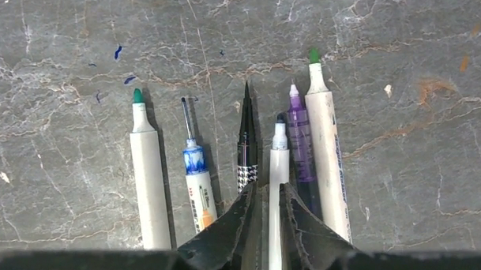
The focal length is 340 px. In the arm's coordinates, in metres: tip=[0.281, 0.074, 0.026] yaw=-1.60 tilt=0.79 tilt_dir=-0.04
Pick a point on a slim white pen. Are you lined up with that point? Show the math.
Slim white pen: at (279, 174)
Going straight down, the gripper lands at: (268, 183)
Error right in the image ≈ 0.005 m
Error up in the image ≈ 0.005 m
Image right, in the arm's axes = (cos(yaw), sin(yaw)) = (cos(-1.60), sin(-1.60)) = (-0.029, -1.000)
Image up, in the arm's axes = (-sin(yaw), cos(yaw)) = (1.000, -0.029)
Move = error right × image right + error up × image up = 0.005 × (-0.029, -1.000) + 0.005 × (1.000, -0.029) = (0.005, -0.005) m
Target = tip + move = (0.281, 0.074) + (0.005, -0.005) = (0.286, 0.069) m
Distance to move = √(0.005² + (-0.005)²) = 0.007 m
Lined up (within 0.02 m)? 0.007 < 0.02, so yes
